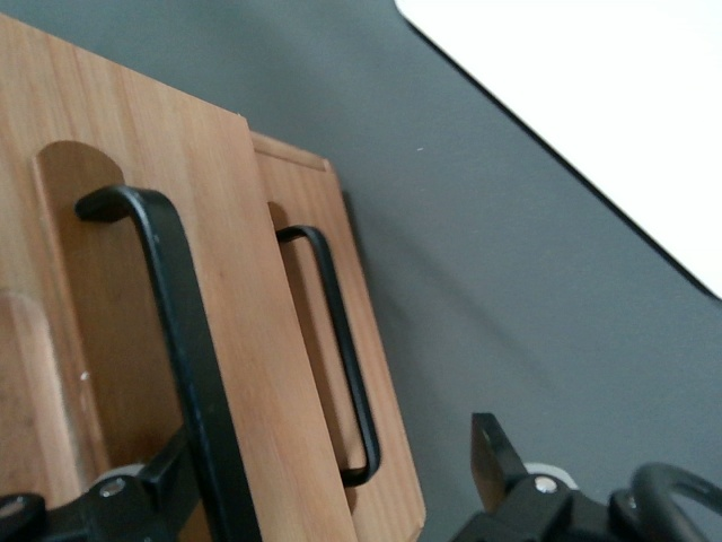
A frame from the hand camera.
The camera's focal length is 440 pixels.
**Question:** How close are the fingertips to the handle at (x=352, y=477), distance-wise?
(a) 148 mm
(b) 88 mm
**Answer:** (a)

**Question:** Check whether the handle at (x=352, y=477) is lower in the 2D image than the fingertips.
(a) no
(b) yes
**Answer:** (b)

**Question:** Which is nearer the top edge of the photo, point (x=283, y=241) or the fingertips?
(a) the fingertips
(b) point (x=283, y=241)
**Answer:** (b)

